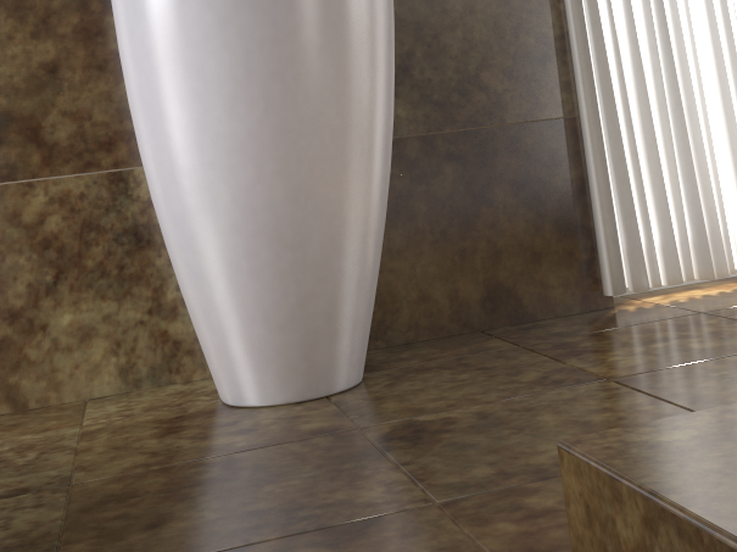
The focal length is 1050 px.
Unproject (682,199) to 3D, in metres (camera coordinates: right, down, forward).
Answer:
(0.60, -0.14, 2.02)

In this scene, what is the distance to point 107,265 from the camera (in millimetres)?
1835

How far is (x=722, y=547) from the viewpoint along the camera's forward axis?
0.54 metres

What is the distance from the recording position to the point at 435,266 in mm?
1958

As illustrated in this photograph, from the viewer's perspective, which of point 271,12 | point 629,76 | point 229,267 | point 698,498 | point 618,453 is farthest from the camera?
point 629,76

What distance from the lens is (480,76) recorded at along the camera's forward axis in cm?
195

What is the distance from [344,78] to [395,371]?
1.56 feet

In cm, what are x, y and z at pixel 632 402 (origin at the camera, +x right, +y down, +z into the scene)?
(31, 14, 133)

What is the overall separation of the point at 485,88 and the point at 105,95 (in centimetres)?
68

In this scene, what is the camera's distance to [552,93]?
1.99 meters

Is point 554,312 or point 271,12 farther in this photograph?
point 554,312

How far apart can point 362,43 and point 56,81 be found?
23.3 inches

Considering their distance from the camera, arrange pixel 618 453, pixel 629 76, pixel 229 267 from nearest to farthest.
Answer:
pixel 618 453 < pixel 229 267 < pixel 629 76

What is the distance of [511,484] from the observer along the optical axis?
1091 mm

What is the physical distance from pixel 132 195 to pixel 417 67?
55 centimetres

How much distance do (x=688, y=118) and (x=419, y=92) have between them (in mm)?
527

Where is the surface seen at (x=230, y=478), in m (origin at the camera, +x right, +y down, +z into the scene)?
(-0.15, 0.21, 1.26)

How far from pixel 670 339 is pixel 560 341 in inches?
7.2

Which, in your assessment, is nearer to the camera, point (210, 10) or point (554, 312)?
point (210, 10)

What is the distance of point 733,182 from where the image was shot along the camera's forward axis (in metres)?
2.03

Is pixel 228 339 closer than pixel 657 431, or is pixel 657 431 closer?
pixel 657 431

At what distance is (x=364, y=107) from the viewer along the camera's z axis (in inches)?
60.2

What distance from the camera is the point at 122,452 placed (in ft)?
4.74
